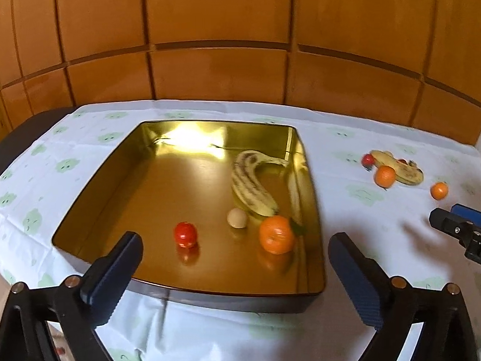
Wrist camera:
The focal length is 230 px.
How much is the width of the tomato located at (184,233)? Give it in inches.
1.0 inches

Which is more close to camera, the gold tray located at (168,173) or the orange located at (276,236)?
the orange

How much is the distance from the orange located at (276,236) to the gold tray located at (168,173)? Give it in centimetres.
20.5 centimetres

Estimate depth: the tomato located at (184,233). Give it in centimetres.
23.3 centimetres

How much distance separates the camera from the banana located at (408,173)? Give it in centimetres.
32.1 centimetres

